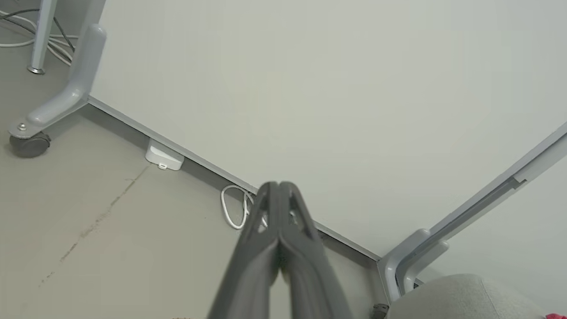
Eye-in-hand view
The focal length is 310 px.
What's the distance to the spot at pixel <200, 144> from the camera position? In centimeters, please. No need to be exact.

It's roughly 78 cm from the lens.

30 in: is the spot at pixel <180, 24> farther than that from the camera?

no

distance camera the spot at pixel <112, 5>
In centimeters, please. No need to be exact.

63 cm or so.

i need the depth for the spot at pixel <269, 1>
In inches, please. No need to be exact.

I'd estimate 24 in.

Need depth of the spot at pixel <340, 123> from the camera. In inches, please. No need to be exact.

29 in.

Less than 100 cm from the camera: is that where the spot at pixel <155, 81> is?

yes

